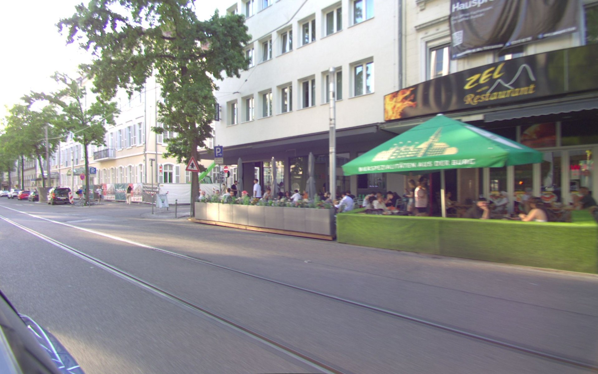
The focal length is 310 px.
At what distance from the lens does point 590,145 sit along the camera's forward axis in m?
9.41

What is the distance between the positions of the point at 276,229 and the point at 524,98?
26.7ft

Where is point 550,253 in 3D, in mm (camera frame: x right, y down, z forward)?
(4743, 1211, 5758)

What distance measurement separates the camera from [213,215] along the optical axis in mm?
13170

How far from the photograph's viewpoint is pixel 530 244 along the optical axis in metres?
5.95

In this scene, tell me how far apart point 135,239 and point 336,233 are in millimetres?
6195

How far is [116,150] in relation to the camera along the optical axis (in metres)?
35.1

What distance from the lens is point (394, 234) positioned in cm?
776

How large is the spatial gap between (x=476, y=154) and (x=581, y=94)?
13.5ft

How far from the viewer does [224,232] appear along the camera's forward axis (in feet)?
37.7

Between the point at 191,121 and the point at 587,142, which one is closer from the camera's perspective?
the point at 587,142

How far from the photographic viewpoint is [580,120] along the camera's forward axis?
9.60m

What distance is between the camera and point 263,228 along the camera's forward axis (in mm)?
11079

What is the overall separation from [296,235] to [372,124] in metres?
6.72

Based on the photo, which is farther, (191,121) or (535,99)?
(191,121)

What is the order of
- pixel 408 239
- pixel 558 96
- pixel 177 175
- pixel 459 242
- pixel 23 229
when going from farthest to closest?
pixel 177 175 → pixel 23 229 → pixel 558 96 → pixel 408 239 → pixel 459 242

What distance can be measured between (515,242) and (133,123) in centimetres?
3434

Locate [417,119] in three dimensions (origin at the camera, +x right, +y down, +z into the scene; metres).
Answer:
(4.10, -2.16, 10.35)

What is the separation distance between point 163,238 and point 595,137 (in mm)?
13483

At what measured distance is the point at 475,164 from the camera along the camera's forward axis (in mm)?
6286

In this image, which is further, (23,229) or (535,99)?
(23,229)

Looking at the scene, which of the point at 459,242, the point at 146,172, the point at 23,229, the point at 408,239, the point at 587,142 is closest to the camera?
the point at 459,242

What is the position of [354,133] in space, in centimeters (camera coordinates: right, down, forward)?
(233, -196, 1194)
